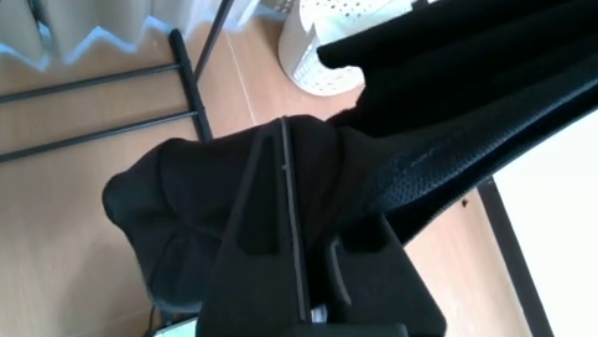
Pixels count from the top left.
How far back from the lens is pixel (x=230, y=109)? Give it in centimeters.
Pixel (x=230, y=109) sits about 133.9 cm away.
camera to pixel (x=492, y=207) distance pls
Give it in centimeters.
I'd say 166.1 cm.
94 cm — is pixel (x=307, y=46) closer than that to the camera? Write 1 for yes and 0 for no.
0
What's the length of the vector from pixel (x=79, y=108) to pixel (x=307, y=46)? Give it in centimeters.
Estimated: 70.4 cm.
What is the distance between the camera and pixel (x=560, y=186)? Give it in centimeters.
About 142.8 cm from the camera.
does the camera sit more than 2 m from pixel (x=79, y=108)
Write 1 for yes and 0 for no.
0
